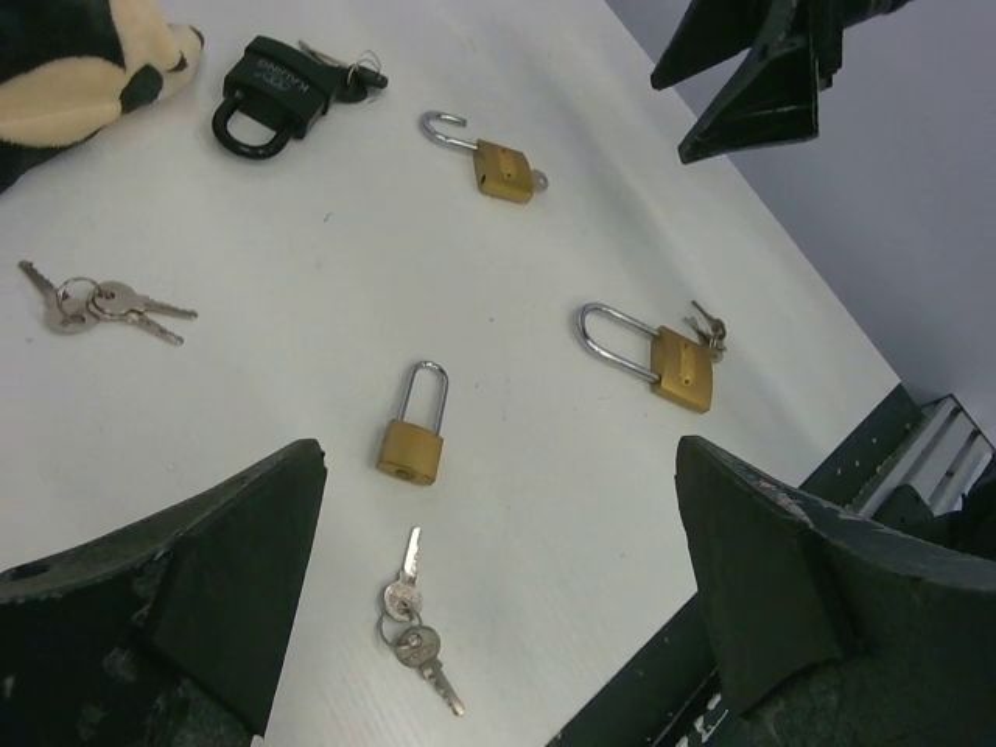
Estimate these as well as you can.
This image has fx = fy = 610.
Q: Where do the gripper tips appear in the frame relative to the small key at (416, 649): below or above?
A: above
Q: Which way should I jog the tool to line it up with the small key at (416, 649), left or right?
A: left
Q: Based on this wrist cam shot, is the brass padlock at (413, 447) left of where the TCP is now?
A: yes
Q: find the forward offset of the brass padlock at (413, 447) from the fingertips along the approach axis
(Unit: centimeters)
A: 8.6
